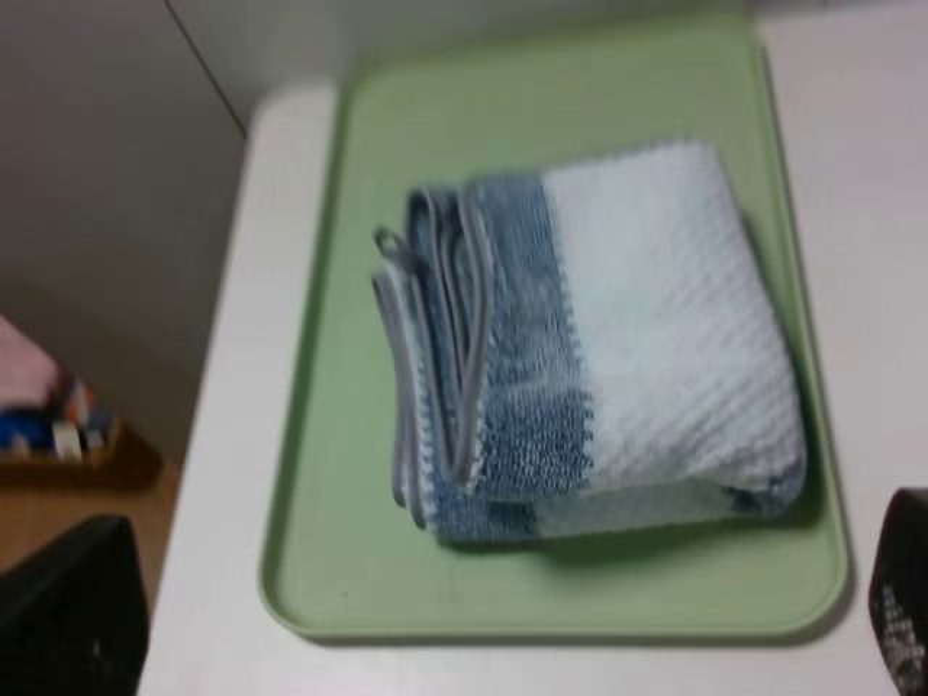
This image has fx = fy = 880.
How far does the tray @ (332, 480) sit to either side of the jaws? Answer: Left: 2.7 in
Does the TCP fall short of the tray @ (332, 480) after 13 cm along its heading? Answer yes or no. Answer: Yes
